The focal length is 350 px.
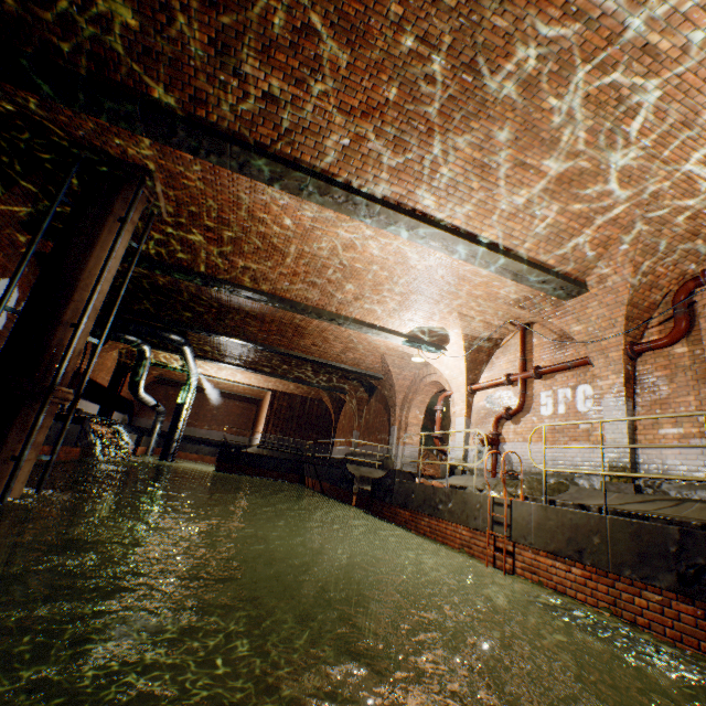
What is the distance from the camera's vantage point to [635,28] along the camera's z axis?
3.61 meters

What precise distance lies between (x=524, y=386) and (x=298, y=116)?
328 inches

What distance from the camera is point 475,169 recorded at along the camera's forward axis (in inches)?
215

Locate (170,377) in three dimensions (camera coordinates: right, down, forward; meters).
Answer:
(-13.88, 1.89, 26.84)

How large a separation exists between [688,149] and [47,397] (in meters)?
9.79

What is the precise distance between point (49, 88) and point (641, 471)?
11.4 metres

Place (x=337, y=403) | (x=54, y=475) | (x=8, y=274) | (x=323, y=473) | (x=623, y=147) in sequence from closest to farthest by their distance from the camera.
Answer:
(x=623, y=147) < (x=8, y=274) < (x=54, y=475) < (x=323, y=473) < (x=337, y=403)

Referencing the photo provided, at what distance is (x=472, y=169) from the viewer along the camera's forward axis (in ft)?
17.9

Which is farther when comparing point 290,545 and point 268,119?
point 290,545

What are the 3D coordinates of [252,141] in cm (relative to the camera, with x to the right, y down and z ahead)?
(-153, -321, 536)

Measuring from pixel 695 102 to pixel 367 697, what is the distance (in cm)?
1189

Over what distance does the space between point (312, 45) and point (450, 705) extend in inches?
421

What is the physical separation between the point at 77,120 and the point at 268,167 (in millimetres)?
3172

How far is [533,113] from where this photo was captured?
4621mm

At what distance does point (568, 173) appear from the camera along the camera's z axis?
536cm

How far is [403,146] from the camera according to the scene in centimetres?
524

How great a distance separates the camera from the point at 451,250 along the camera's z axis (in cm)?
682

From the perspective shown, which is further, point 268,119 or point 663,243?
point 663,243

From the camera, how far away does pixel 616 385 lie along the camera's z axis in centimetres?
719

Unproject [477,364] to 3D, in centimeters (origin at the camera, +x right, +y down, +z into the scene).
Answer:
(408, 38, 1159)

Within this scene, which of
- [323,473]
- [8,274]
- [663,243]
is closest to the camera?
[663,243]

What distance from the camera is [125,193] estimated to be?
264 inches

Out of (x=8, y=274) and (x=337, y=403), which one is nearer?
(x=8, y=274)
